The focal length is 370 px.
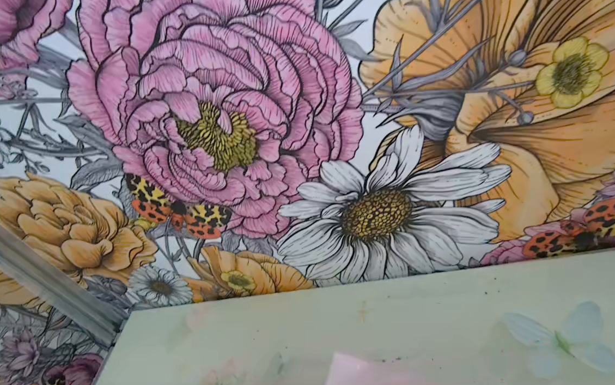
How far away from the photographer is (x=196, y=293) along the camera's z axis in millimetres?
697

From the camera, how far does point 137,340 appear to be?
0.706 meters

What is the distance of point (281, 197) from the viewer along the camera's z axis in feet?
1.667

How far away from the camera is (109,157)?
0.506 m

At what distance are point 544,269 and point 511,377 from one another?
15.2cm

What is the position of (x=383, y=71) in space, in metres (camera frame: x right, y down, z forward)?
(0.077, -0.113, 0.381)

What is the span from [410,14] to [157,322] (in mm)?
671

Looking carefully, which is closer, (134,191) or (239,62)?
(239,62)

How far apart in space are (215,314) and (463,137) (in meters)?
0.509

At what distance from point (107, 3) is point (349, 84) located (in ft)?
0.829

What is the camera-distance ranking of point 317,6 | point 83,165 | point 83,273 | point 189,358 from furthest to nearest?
point 83,273 > point 189,358 > point 83,165 > point 317,6

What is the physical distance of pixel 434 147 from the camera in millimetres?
426

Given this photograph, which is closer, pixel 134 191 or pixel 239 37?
pixel 239 37

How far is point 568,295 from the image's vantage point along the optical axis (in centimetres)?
44.8

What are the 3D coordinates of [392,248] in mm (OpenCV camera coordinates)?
(127, 81, 542)

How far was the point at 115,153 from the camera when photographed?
0.500m

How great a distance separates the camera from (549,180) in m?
0.433

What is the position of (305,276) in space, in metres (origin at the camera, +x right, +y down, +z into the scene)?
(-0.004, 0.137, 0.615)

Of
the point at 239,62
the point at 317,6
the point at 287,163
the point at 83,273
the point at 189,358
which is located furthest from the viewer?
the point at 83,273

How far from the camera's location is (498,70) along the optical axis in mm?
364

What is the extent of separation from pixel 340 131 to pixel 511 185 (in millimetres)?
218

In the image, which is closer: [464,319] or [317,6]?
[317,6]

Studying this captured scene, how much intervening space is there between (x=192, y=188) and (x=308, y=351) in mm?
283
